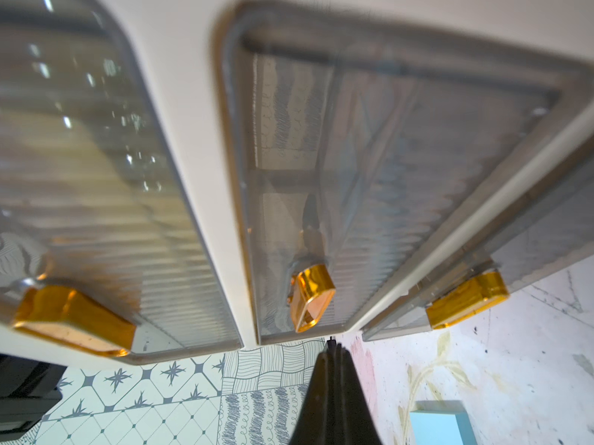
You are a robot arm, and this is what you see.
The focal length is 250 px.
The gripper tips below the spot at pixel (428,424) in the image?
no
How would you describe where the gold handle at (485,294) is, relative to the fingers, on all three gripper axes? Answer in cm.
right: 6.4, then up: 1.5, then forward: 1.9
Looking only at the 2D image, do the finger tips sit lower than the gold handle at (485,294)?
yes
